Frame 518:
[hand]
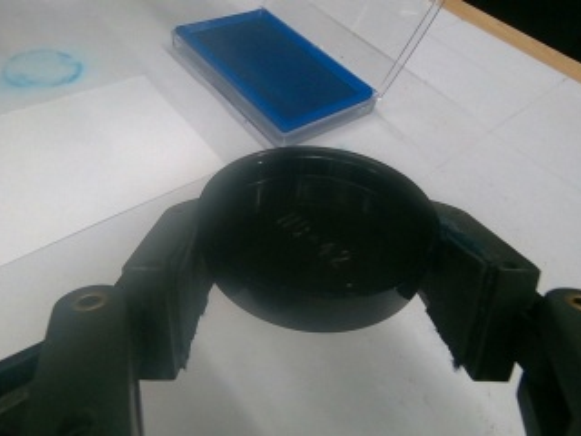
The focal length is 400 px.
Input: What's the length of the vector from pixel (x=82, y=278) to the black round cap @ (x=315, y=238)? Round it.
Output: around 5 in
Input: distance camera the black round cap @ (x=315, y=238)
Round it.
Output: around 3 in
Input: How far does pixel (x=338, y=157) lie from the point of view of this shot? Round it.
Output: around 4 in
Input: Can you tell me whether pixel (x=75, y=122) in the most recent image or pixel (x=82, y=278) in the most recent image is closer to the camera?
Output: pixel (x=82, y=278) in the most recent image
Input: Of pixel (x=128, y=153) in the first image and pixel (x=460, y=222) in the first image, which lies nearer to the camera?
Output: pixel (x=460, y=222) in the first image
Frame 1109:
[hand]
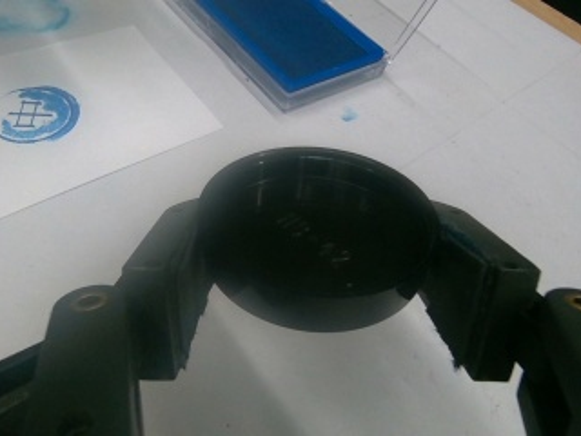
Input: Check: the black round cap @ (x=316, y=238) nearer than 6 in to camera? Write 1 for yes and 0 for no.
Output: 1
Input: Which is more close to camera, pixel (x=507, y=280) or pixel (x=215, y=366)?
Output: pixel (x=507, y=280)
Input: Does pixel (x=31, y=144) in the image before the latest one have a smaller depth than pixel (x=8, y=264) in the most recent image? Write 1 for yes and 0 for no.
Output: 0
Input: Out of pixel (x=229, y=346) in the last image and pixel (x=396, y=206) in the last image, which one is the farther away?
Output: pixel (x=229, y=346) in the last image
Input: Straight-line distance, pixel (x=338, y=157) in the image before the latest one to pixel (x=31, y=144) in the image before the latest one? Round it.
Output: around 8 in
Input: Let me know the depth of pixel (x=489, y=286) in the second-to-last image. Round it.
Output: around 3 in
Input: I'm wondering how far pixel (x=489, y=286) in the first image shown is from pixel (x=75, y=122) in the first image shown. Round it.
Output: around 10 in
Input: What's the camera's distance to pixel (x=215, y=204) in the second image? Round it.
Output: around 3 in
